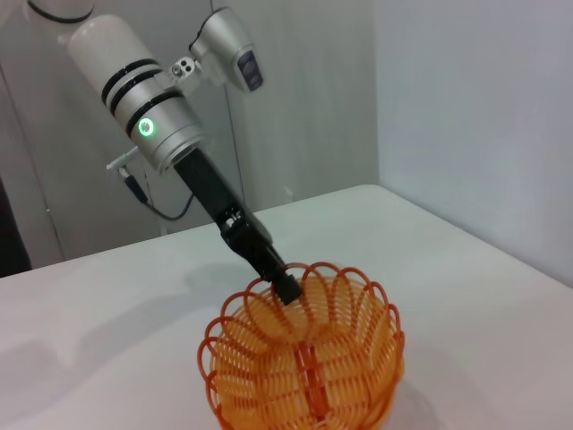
**Question:** Report the depth value at pixel (x=262, y=112).
[A] 1.04 metres
[B] 2.73 metres
[C] 0.64 metres
[D] 1.68 metres
**Answer:** D

**Question:** Report the depth value at pixel (x=462, y=79).
[A] 0.67 metres
[B] 3.05 metres
[C] 1.43 metres
**Answer:** A

**Question:** Report the depth value at pixel (x=556, y=65).
[A] 0.33 metres
[B] 1.48 metres
[C] 0.89 metres
[D] 0.54 metres
**Answer:** D

**Question:** Report the depth value at pixel (x=98, y=178).
[A] 2.80 metres
[B] 1.84 metres
**Answer:** B

**Question:** Report the depth value at pixel (x=269, y=39).
[A] 1.49 metres
[B] 2.57 metres
[C] 4.45 metres
**Answer:** A

**Question:** Report the depth value at pixel (x=238, y=112).
[A] 1.92 metres
[B] 1.12 metres
**Answer:** A

**Question:** Along the viewing direction, how far away is pixel (x=298, y=248)?
[A] 0.39 metres
[B] 0.73 metres
**Answer:** B

